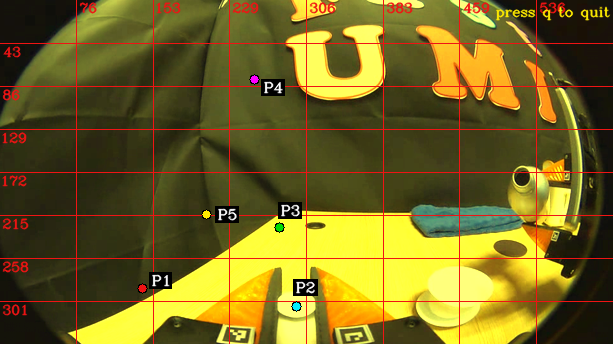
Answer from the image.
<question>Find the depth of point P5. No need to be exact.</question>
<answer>26 inches, roughly.</answer>
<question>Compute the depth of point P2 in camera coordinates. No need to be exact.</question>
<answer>It's about 3 inches away.</answer>
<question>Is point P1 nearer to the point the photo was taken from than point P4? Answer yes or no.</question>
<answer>Yes</answer>
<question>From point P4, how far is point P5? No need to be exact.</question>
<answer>Best guess: 22 inches.</answer>
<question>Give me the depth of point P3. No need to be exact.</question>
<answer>Its depth is about 22 inches.</answer>
